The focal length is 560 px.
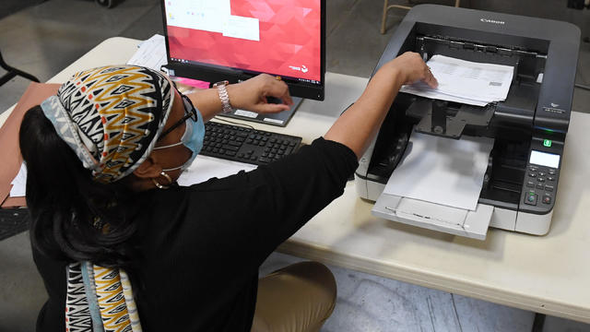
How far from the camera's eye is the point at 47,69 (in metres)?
3.46

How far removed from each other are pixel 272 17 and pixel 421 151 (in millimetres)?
512

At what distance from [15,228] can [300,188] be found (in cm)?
101

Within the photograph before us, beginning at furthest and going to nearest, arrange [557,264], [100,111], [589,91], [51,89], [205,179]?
1. [589,91]
2. [51,89]
3. [205,179]
4. [557,264]
5. [100,111]

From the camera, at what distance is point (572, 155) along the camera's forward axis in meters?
1.41

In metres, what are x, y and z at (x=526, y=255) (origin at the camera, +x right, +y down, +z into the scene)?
(0.48, 0.19, 1.16)

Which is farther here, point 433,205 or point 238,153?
point 238,153

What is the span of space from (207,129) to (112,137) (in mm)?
669

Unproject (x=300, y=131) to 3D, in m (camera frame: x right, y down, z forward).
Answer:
(0.02, -0.09, 1.54)

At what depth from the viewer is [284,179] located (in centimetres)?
98

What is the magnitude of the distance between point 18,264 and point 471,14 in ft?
6.09

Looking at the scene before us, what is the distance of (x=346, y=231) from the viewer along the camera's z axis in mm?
1250

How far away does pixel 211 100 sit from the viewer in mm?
1372

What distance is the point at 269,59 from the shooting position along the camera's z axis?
1515 mm

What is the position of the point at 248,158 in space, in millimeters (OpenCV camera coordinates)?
(-118, -20, 1419)

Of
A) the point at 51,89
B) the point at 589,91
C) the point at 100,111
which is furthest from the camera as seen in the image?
the point at 589,91

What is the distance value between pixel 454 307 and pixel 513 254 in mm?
812

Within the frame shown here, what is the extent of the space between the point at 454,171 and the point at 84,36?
3.24 m

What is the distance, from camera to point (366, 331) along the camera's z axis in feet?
6.15

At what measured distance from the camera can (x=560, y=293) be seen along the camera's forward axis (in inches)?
42.6

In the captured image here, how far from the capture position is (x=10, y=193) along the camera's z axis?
136 cm

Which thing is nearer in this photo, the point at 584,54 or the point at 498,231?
the point at 498,231

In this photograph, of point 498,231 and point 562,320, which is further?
point 562,320
